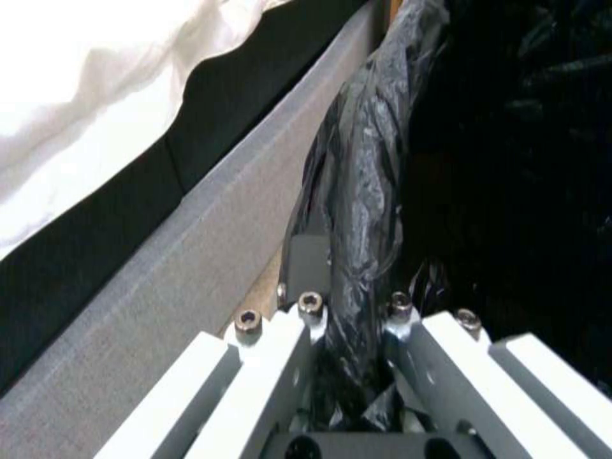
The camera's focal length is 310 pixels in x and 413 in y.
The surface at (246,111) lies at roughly 0.51 m from the camera.
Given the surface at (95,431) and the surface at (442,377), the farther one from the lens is the surface at (95,431).
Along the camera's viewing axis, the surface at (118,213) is 0.35 m out.
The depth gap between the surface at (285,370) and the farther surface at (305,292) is 0.02 m.
